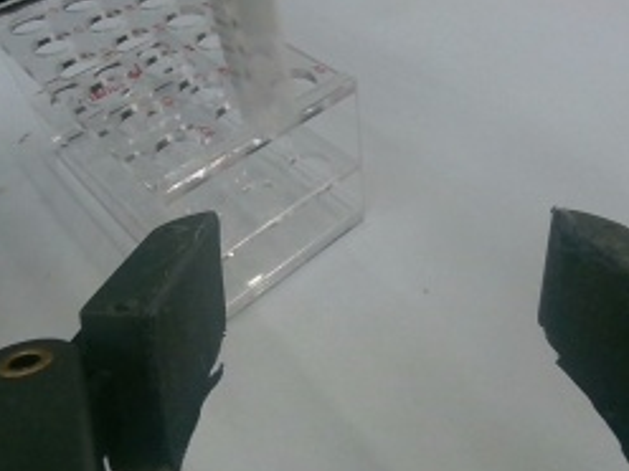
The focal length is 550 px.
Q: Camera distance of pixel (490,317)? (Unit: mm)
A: Close to 206 millimeters.
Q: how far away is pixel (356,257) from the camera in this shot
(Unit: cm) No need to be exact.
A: I'd say 23 centimeters.
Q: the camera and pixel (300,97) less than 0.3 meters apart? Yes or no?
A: yes
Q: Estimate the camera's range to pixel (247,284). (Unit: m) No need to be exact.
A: Depth: 0.23 meters.
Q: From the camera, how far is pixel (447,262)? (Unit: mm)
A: Looks like 226 millimeters.
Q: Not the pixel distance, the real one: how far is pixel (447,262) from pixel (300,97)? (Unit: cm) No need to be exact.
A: Estimated: 9 centimeters.
